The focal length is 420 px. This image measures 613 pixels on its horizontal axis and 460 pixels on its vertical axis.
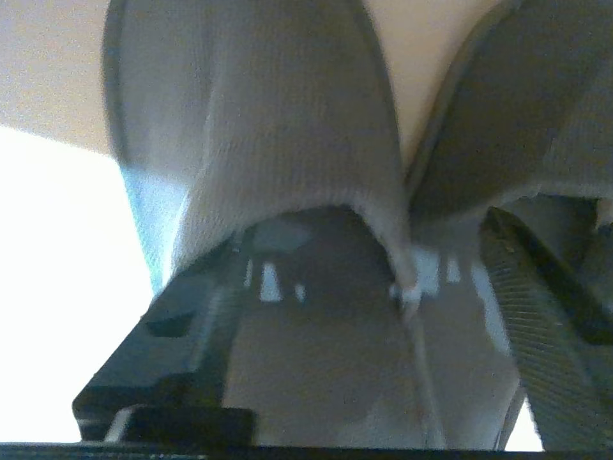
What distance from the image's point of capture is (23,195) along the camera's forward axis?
17.9 centimetres

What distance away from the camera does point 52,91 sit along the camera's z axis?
0.174m

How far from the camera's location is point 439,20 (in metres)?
0.186

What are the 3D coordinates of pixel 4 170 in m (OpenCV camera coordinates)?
(-0.123, -0.024, 0.177)

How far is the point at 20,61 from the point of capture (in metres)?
0.171

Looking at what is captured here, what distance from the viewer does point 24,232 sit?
18.0 centimetres

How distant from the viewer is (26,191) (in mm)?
178

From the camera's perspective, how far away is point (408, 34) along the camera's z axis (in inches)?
7.25

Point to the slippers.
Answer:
(384, 128)

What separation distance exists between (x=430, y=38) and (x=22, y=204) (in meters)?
0.191

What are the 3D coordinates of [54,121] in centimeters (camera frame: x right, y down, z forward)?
(-10.2, -4.4, 17.5)

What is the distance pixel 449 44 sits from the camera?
7.44 inches
